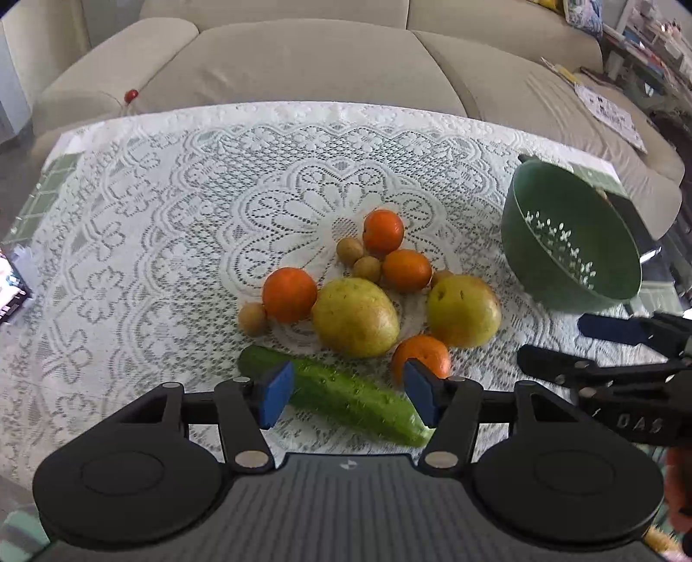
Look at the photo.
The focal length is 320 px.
Looking through the camera, pixel <204, 215> is about thirty-three centimetres away.
Measured from the camera, pixel <495, 347> is twenty-nine centimetres away.
The image puts pixel <503, 102> at a depth of fifty-eight centimetres.
The Euclidean distance from pixel <204, 215> to pixel <283, 531> measures thirty-five centimetres.
The Euclidean distance from pixel <503, 102> to pixel <605, 210> measures forty-two centimetres.
From the viewpoint of this photo, pixel <94, 238> is thirty centimetres away.
The distance between the lens and pixel <605, 210> is thirty-one centimetres.
